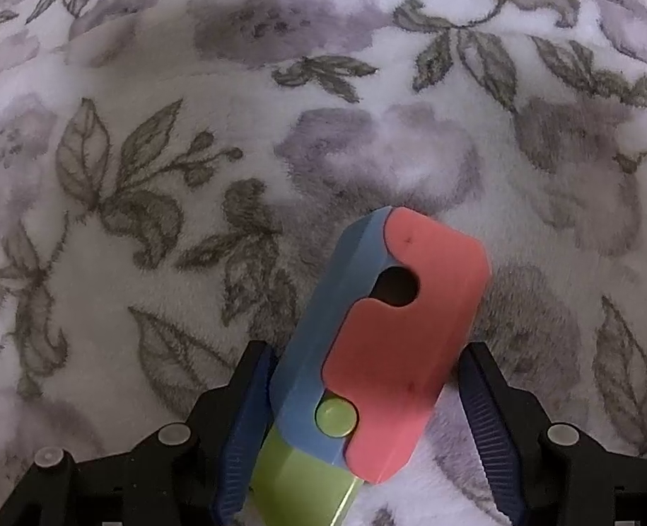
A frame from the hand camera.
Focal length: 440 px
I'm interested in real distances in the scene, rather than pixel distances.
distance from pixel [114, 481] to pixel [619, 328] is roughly 15.3 cm
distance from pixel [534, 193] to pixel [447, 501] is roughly 10.5 cm
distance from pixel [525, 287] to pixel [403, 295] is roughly 4.6 cm
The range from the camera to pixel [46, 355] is 12.8 cm.
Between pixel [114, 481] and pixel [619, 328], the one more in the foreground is pixel [114, 481].
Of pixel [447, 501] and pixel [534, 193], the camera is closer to pixel [447, 501].
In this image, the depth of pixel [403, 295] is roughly 11.4 cm.
